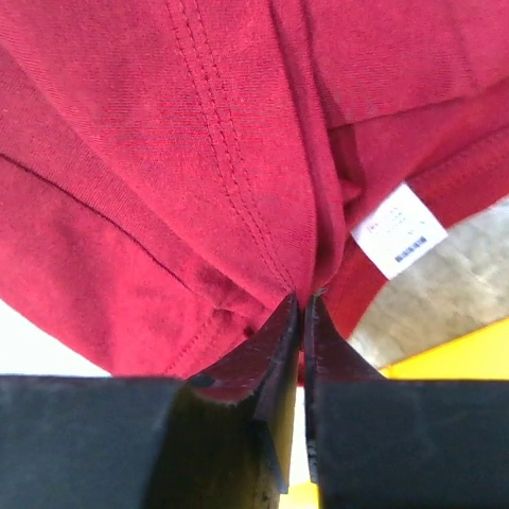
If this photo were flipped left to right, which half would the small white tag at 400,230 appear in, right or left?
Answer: left
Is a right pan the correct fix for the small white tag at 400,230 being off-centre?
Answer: yes
